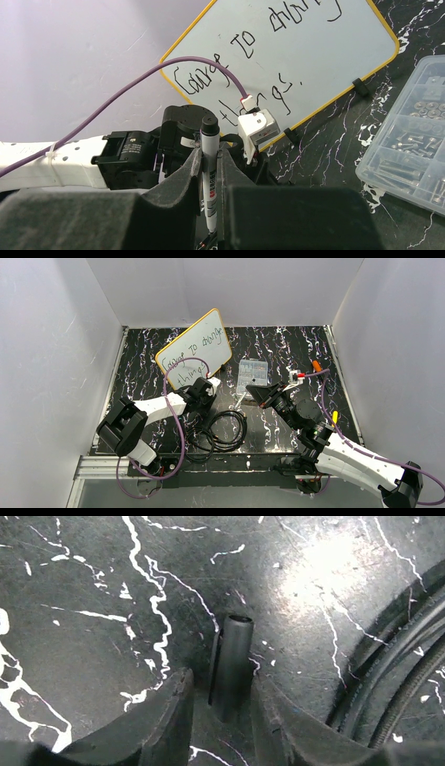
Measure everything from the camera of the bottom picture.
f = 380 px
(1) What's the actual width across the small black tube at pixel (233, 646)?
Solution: 16 mm
